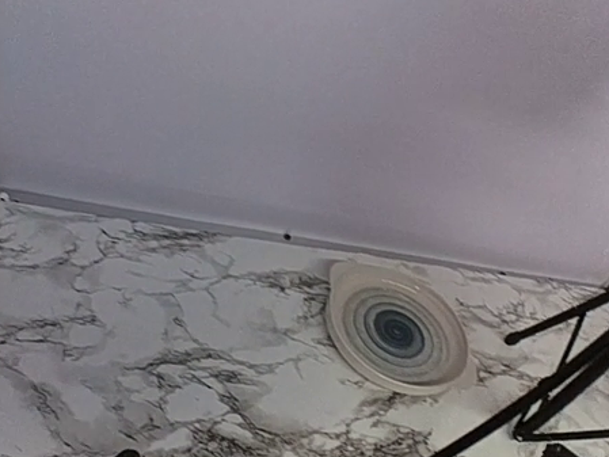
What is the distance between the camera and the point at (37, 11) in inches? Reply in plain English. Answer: 15.7 in, roughly.
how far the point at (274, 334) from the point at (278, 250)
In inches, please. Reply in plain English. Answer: approx 5.5 in
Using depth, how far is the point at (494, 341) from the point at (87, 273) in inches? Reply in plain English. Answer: It's about 20.9 in.
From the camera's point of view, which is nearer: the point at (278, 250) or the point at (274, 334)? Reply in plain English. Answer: That's the point at (274, 334).
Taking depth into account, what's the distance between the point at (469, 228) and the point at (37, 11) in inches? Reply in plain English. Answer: Around 26.1 in, point to point.
